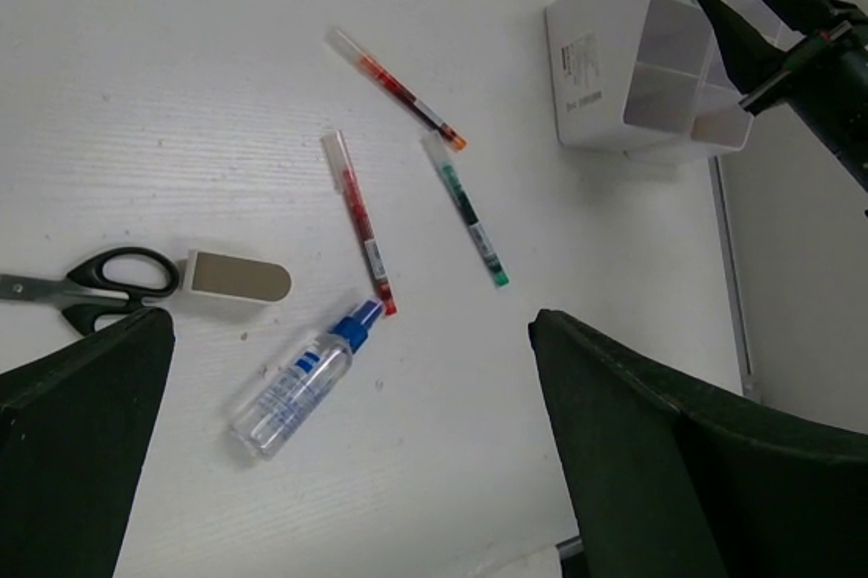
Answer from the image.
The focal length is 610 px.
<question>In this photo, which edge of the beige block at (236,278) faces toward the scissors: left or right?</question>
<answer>Left</answer>
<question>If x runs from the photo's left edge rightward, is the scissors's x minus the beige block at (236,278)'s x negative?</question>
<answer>Yes</answer>
